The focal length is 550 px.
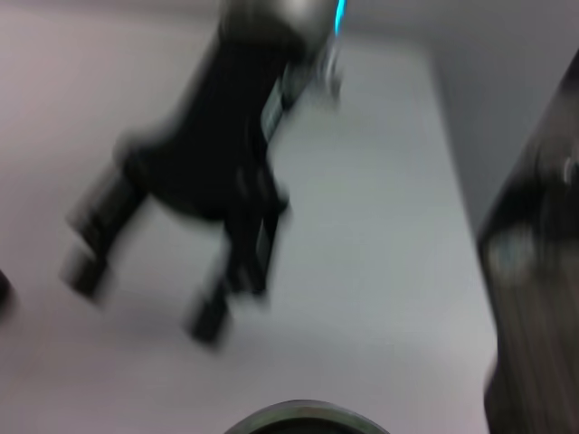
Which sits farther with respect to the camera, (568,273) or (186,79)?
(568,273)

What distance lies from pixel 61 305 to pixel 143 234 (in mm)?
90

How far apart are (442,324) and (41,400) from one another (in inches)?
12.31

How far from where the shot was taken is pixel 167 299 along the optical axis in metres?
0.45

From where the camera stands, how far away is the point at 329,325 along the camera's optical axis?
44.9 cm

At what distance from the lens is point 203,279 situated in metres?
0.46

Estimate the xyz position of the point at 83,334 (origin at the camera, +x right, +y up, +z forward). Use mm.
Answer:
(-150, -86, 417)

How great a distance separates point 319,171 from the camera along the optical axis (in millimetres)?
567

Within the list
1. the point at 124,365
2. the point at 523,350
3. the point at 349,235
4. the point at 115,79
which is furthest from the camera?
the point at 523,350

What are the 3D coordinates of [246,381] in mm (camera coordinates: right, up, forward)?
(-27, -119, 408)

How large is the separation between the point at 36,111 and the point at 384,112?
0.38 meters

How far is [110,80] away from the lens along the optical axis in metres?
0.62

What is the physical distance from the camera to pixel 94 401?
1.264 feet

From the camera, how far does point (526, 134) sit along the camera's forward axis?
80.9cm

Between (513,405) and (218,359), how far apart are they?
1175 mm

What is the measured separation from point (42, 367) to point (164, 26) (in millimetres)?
443

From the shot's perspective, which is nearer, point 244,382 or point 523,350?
point 244,382

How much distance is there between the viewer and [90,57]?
644 mm

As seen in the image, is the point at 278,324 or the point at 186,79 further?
the point at 186,79

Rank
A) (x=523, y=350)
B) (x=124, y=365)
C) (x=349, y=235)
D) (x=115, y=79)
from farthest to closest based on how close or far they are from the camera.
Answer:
(x=523, y=350) > (x=115, y=79) > (x=349, y=235) > (x=124, y=365)

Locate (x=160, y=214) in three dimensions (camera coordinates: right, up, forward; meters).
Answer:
(-0.112, 0.005, 0.502)

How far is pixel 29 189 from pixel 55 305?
0.13m

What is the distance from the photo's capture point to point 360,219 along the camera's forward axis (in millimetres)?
530
